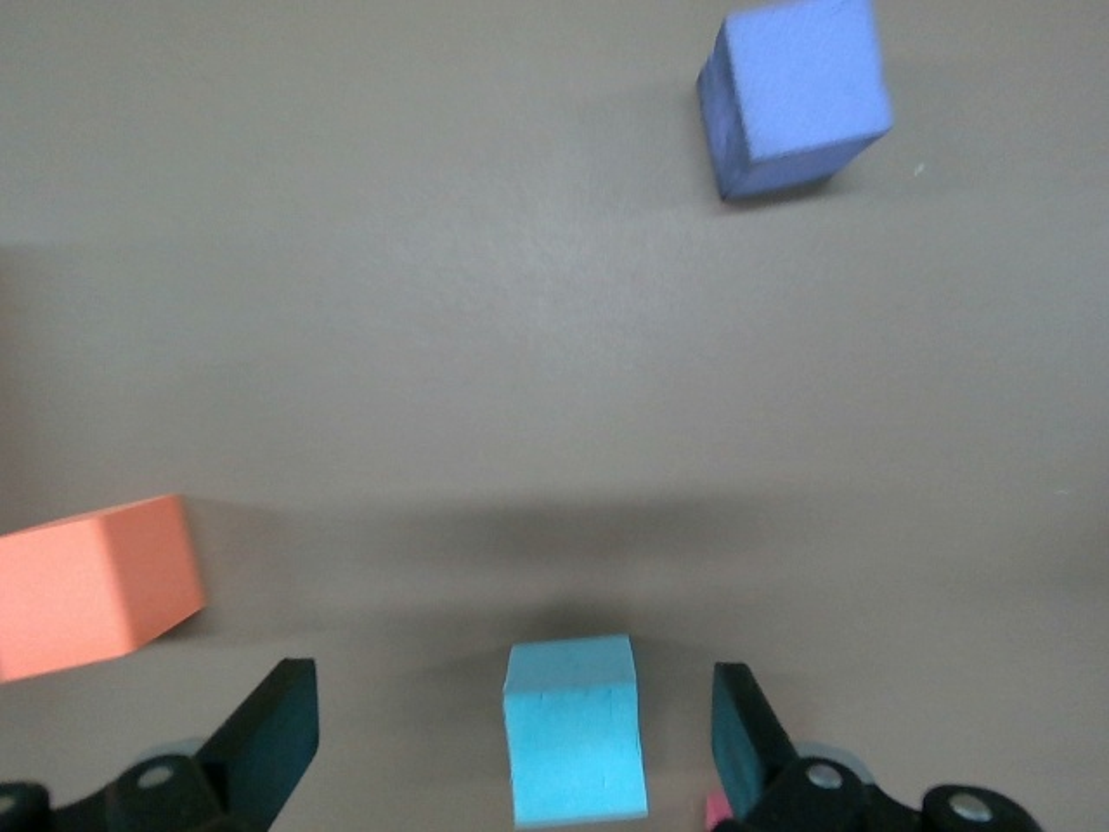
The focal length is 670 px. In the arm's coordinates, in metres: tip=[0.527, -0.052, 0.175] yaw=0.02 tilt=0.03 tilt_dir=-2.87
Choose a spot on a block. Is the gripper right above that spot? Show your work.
Block: at (94, 585)
Going straight down, the gripper lands at: (549, 511)
Offset right in the image ≈ -0.194 m
Offset up in the image ≈ -0.014 m
Image right, in the arm's axes = (cos(yaw), sin(yaw)) = (cos(0.02), sin(0.02)) = (1.000, 0.020)
Image up, in the arm's axes = (-sin(yaw), cos(yaw)) = (-0.020, 1.000)
Move = offset right × image right + offset up × image up = -0.194 × (1.000, 0.020) + (-0.014) × (-0.020, 1.000) = (-0.194, -0.018) m
Target = tip + move = (0.527, -0.052) + (-0.194, -0.018) = (0.333, -0.070) m
Distance to move = √((-0.194)² + (-0.018)²) = 0.195 m
Lined up (within 0.02 m)? 0.195 ≥ 0.02, so no
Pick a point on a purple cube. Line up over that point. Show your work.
Purple cube: at (794, 103)
Going straight down, the gripper lands at: (549, 511)
Offset right in the image ≈ 0.106 m
Offset up in the image ≈ 0.180 m
Image right, in the arm's axes = (cos(yaw), sin(yaw)) = (cos(0.02), sin(0.02)) = (1.000, 0.020)
Image up, in the arm's axes = (-sin(yaw), cos(yaw)) = (-0.020, 1.000)
Move = offset right × image right + offset up × image up = 0.106 × (1.000, 0.020) + 0.180 × (-0.020, 1.000) = (0.102, 0.182) m
Target = tip + move = (0.527, -0.052) + (0.102, 0.182) = (0.629, 0.130) m
Distance to move = √(0.102² + 0.182²) = 0.209 m
Lined up before the move (within 0.02 m)? 0.209 ≥ 0.02, so no
